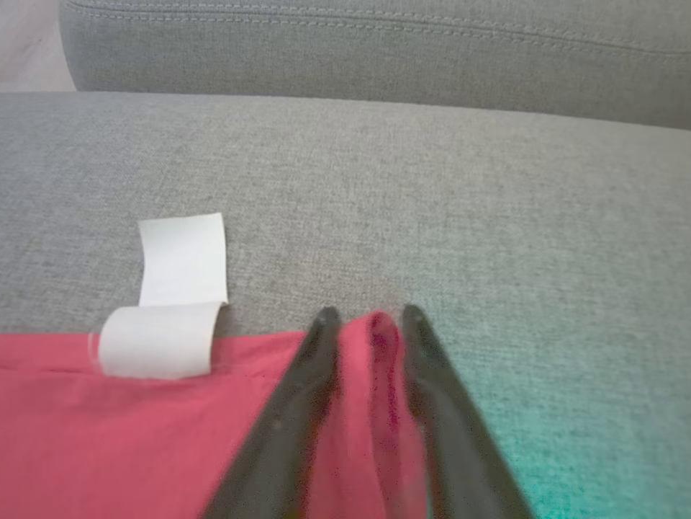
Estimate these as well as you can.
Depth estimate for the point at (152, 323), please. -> About 9.5 cm.
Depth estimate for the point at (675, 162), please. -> About 14.6 cm.
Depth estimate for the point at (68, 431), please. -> About 8.5 cm.
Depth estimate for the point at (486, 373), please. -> About 9.3 cm.
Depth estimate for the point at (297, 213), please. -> About 12.7 cm.
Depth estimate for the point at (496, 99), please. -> About 25.4 cm.
